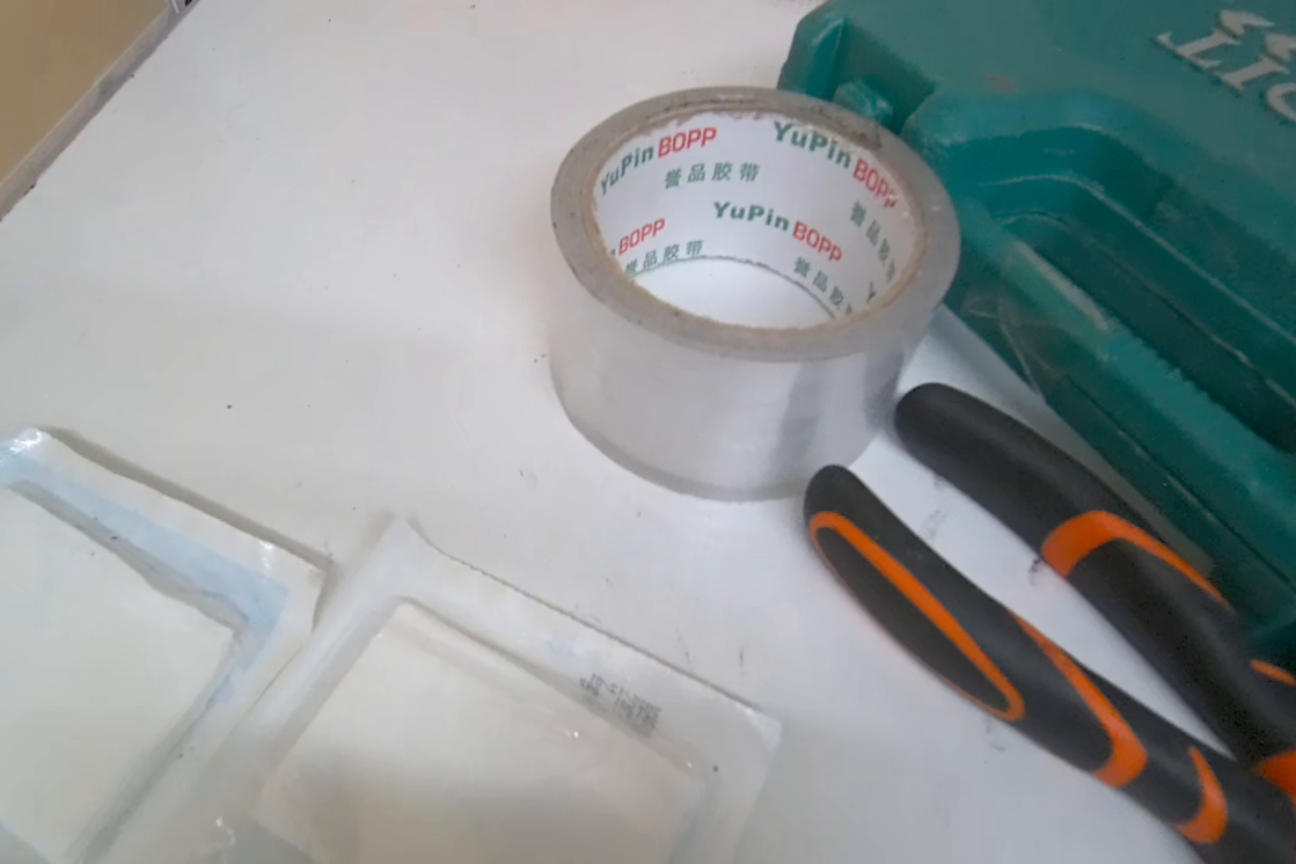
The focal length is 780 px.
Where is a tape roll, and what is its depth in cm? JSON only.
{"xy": [756, 232], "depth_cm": 23.0}
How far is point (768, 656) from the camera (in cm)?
17.2
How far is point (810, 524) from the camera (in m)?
0.178
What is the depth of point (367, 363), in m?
0.221
